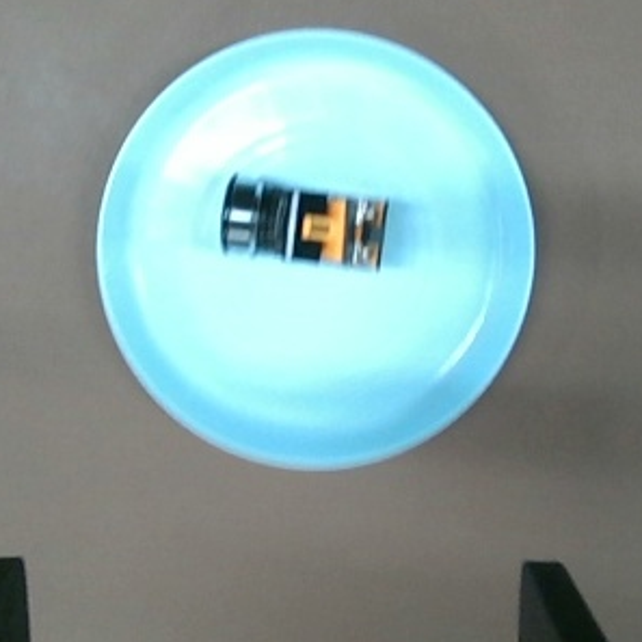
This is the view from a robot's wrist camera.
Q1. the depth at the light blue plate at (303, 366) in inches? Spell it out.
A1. Fifteen inches

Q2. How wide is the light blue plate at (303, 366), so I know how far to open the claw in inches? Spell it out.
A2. Seven inches

